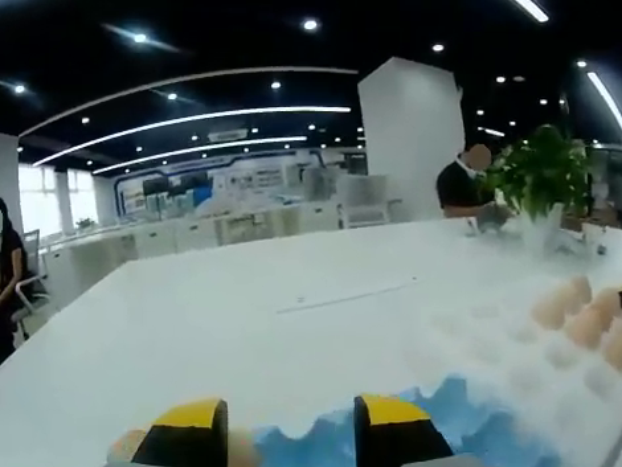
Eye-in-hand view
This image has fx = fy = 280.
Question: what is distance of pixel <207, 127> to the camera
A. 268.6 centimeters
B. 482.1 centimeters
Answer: B

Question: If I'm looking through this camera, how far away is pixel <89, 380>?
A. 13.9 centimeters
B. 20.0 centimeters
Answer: B

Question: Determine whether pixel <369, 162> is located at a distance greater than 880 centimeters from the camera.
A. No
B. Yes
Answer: A

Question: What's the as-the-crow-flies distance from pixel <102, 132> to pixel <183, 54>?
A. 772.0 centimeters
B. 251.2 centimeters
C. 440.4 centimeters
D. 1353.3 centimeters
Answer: B

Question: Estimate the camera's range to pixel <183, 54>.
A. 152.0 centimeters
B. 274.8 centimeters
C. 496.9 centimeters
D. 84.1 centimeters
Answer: B

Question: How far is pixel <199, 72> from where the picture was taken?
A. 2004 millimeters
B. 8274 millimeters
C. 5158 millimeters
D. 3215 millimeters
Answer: D

